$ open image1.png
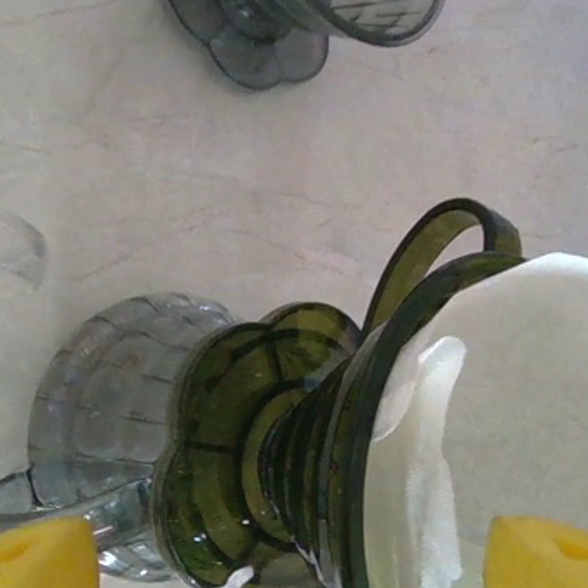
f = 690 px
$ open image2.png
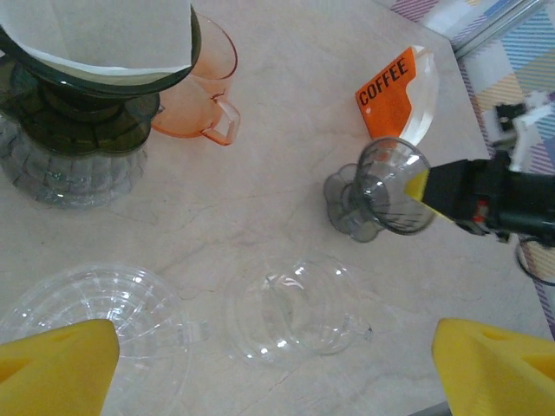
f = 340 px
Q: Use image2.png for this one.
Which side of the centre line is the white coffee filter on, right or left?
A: Left.
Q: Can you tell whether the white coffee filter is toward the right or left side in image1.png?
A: Right.
